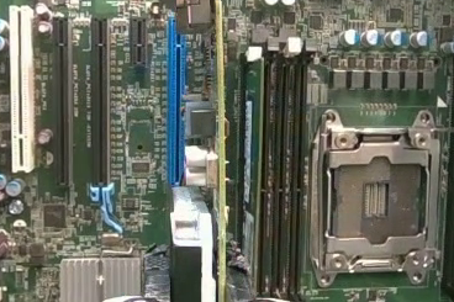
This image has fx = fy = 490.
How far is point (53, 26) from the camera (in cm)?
25.6
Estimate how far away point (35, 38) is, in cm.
25.9
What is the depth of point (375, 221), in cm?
27.9
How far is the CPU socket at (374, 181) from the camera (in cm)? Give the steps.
Actual size: about 8.2 cm
Endpoints: (373, 271), (375, 128)
Size in pixels = sqrt((375 - 373)^2 + (271 - 128)^2) = 143 px
Depth = focal length * actual size / size in pixels = 490 * 8.2 / 143 = 28.1 cm
